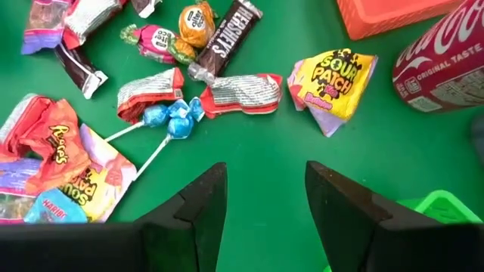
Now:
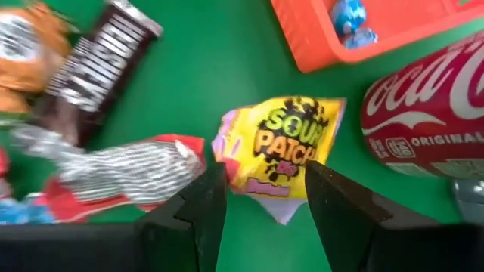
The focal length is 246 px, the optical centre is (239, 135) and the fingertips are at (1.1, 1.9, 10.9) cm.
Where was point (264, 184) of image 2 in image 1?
[316, 98]
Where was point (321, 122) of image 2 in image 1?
[356, 65]
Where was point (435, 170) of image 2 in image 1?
[435, 98]
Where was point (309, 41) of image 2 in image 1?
[353, 14]
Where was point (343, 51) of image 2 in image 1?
[368, 15]
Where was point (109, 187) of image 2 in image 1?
[230, 97]
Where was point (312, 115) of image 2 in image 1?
[349, 59]
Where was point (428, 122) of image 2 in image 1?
[424, 61]
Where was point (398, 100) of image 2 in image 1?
[412, 53]
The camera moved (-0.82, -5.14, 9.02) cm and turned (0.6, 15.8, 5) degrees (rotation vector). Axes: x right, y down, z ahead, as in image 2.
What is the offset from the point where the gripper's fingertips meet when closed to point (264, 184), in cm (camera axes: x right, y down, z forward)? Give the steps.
Same point in image 1: (316, 98)
Lens distortion: small
Corrected for the turn = (316, 98) rotated by (-0.6, -15.8, -5) degrees = (243, 99)
Shift in y = 99 - 184 = -85 px
Pixels from centre = 99 - 135 = -36 px
Depth = (focal length * move down - pixels from centre * move ahead) / shift = (246 * (-5.14) - (-36) * 9.02) / (-85) = (-1264.44 - (-324.72)) / (-85) = -939.72 / (-85) = 11.1 cm
Right of the camera = (x - centre x) * depth / focal length = (264 - 239) * 11.1 / 246 = 1.1 cm
Down from the camera = (y - centre y) * depth / focal length = (184 - 135) * 11.1 / 246 = 2.2 cm
From the fingertips = (right, down, depth) - fingertips = (1.1, 2.2, 11.1) - (1.1, 1.9, 10.9) = (0.0, 0.3, 0.2) cm
Between the fingers? yes
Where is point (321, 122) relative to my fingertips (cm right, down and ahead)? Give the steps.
Same point in image 1: (356, 65)
Lens distortion: small
Corrected for the turn = (356, 65) rotated by (-0.6, -15.8, -5) degrees = (275, 67)
Shift in y = 67 - 122 = -55 px
Pixels from centre = 67 - 135 = -68 px
Depth = (focal length * move down - pixels from centre * move ahead) / shift = (246 * (-5.14) - (-68) * 9.02) / (-55) = (-1264.44 - (-613.36)) / (-55) = -651.08 / (-55) = 11.8 cm
Right of the camera = (x - centre x) * depth / focal length = (321 - 239) * 11.8 / 246 = 3.9 cm
Down from the camera = (y - centre y) * depth / focal length = (122 - 135) * 11.8 / 246 = -0.6 cm
From the fingertips = (right, down, depth) - fingertips = (3.9, -0.6, 11.8) - (1.1, 1.9, 10.9) = (2.8, -2.5, 0.9) cm
Between the fingers? no
